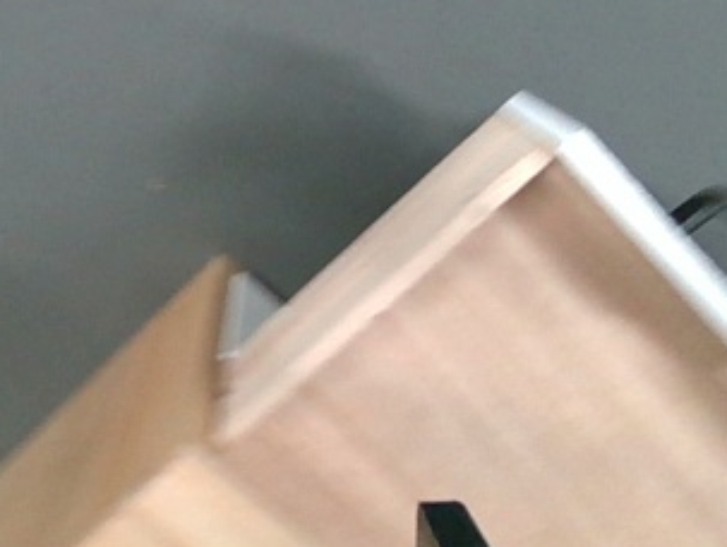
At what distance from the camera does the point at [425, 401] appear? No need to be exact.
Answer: Approximately 46 cm.
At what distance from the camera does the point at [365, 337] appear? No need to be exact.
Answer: Approximately 45 cm.
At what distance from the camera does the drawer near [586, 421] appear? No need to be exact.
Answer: Approximately 47 cm.
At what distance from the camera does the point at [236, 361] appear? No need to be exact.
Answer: Approximately 44 cm.
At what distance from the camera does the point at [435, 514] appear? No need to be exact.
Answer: Approximately 15 cm.
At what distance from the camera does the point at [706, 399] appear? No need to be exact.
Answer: Approximately 46 cm.
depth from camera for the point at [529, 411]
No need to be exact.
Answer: Approximately 46 cm.
